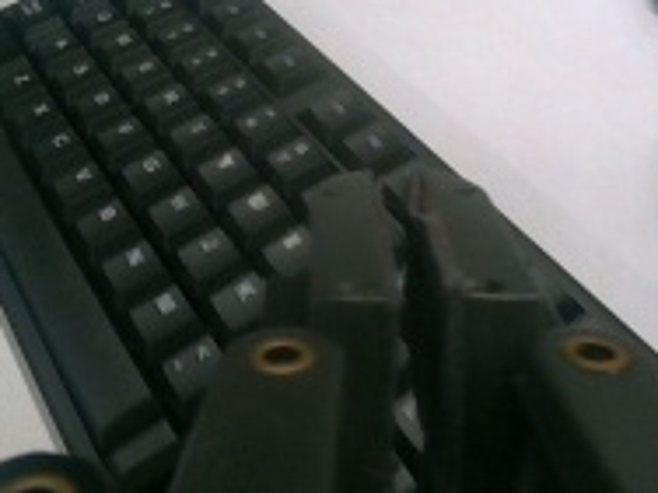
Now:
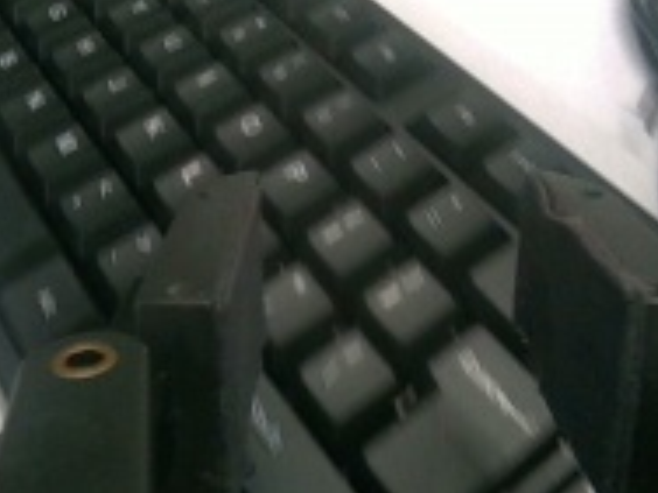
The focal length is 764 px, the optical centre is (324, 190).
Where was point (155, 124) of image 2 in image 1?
[246, 287]
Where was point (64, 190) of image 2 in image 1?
[165, 352]
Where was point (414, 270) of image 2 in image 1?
hidden
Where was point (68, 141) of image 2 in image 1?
[166, 301]
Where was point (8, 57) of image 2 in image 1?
[108, 211]
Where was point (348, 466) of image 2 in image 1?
out of view
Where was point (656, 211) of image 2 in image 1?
out of view
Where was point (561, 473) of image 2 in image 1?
out of view
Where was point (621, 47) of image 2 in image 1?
out of view
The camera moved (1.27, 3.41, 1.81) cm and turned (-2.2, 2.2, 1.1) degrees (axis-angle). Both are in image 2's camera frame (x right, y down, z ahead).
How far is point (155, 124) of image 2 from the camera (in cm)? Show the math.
In image 1: (246, 287)
Lens distortion: small
Corrected for the turn = (246, 287) rotated by (2.2, -2.2, -1.1) degrees = (218, 259)
Shift in y = 259 - 124 = 135 px
Pixels from centre = 259 - 190 = 69 px
Depth = (focal length · move down - pixels from centre · move ahead) / shift = (764 · 3.41 - 69 · 1.81) / 135 = (2605.24 - 124.89) / 135 = 2480.35 / 135 = 18.4 cm
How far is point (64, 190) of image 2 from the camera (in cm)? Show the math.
In image 1: (165, 352)
Lens distortion: small
Corrected for the turn = (165, 352) rotated by (2.2, -2.2, -1.1) degrees = (138, 326)
Shift in y = 326 - 190 = 136 px
Pixels from centre = 326 - 190 = 136 px
Depth = (focal length · move down - pixels from centre · move ahead) / shift = (764 · 3.41 - 136 · 1.81) / 136 = (2605.24 - 246.16) / 136 = 2359.08 / 136 = 17.3 cm
